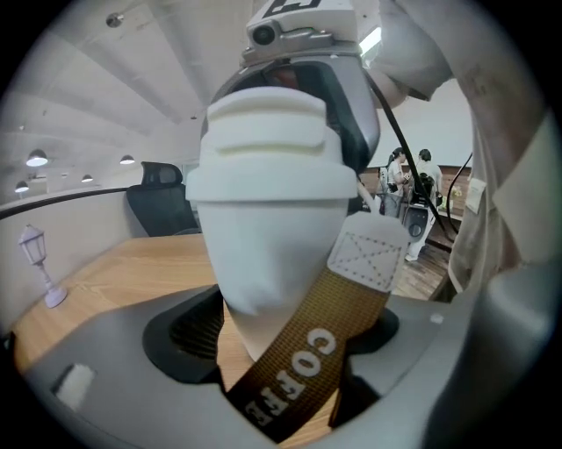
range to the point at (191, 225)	90.6 cm
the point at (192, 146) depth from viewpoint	355.5 cm
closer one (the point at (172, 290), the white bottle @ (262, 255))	the white bottle @ (262, 255)
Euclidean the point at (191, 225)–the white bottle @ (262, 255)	106.4 cm
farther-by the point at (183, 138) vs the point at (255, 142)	333.3 cm
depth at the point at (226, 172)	5.1 cm
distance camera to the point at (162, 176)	68.3 cm
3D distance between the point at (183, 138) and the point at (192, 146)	49.8 cm
